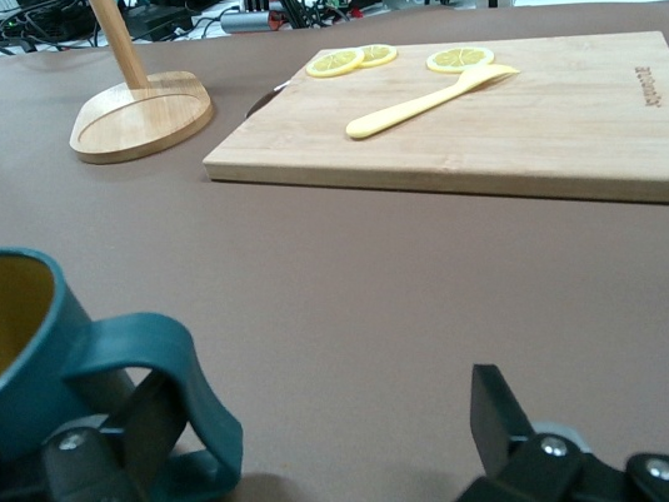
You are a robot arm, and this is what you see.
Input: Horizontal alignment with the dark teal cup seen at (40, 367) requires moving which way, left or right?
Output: Left.
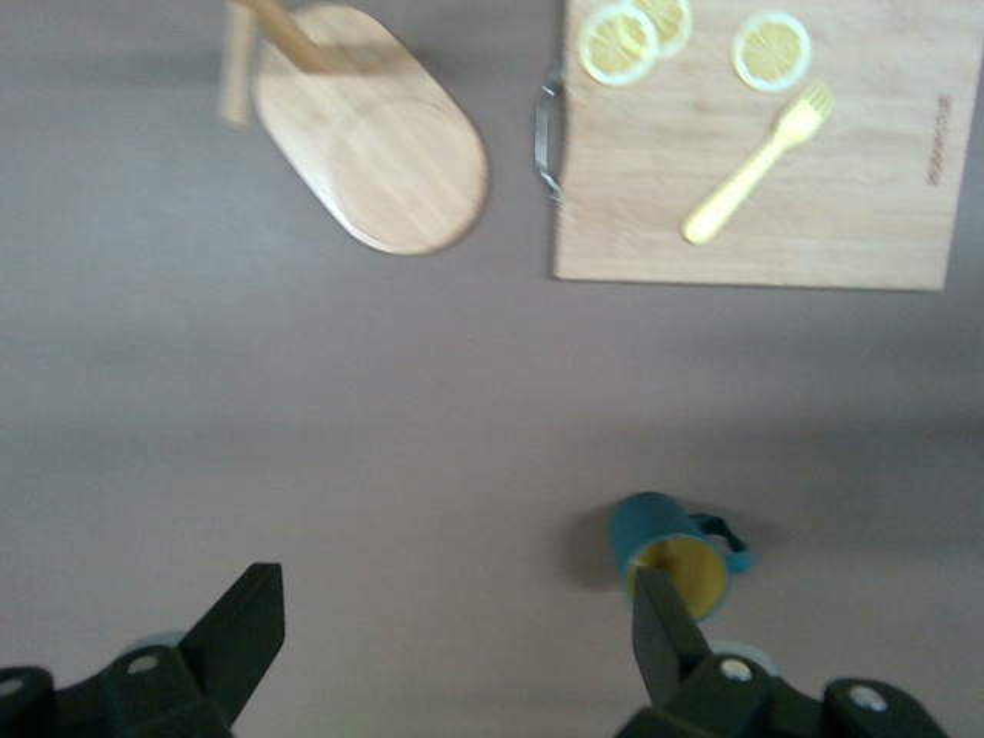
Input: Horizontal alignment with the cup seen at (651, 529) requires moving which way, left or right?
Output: Right.
